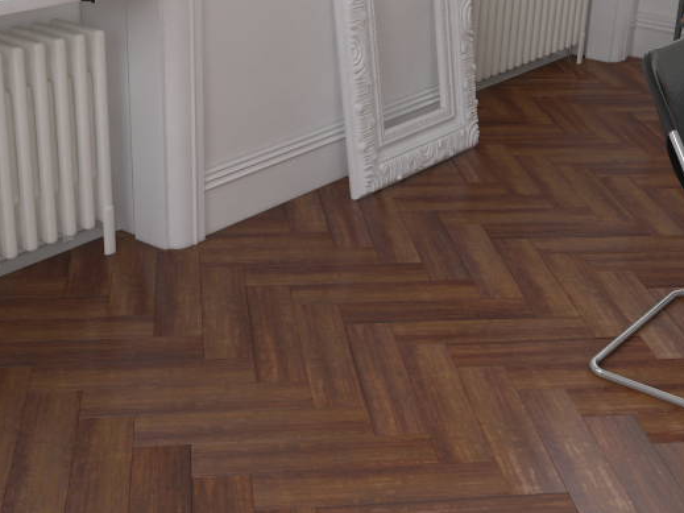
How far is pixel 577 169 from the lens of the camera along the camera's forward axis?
4.62 meters

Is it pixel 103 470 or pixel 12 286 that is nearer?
pixel 103 470

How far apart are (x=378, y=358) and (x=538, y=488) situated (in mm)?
678

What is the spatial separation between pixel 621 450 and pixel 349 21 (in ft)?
6.16

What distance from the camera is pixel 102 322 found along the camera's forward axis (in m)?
3.33

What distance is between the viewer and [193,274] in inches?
143

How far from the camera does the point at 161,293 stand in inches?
138

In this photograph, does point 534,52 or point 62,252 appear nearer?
point 62,252

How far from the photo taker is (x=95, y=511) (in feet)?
8.36

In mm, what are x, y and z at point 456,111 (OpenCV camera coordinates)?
(464, -586, 4695)

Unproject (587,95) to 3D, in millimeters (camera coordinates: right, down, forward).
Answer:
(1182, -776, 5586)

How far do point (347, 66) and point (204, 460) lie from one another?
71.0 inches

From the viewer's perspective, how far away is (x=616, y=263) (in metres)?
3.81

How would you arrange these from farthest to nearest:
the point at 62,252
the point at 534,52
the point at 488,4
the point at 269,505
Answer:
the point at 534,52 → the point at 488,4 → the point at 62,252 → the point at 269,505

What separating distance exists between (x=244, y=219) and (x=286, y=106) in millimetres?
422

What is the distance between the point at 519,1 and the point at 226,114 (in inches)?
84.3

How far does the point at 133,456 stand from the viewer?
8.97ft

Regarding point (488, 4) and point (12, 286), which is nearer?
point (12, 286)

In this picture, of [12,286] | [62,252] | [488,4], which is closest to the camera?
[12,286]

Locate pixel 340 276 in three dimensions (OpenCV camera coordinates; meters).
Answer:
(0.00, 0.06, 3.65)

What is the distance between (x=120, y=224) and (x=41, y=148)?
0.57m

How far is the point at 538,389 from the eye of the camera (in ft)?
10.0

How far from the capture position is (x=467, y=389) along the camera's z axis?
305cm
